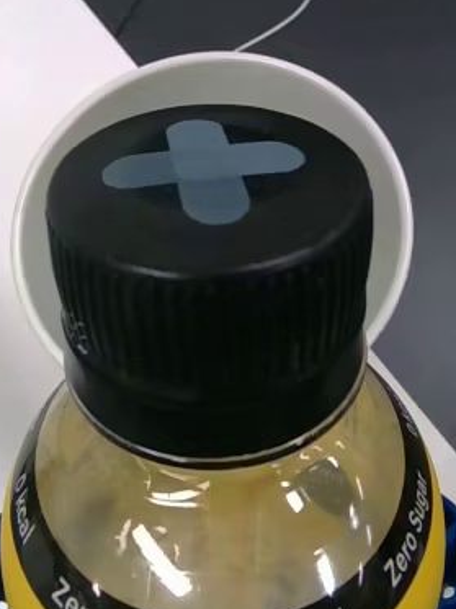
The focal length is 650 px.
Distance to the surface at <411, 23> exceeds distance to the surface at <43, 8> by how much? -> 0.81 metres
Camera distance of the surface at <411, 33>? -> 1.48 metres
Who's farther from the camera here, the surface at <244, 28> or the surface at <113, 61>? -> The surface at <244, 28>
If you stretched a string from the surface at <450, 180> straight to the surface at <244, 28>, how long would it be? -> 0.62 metres
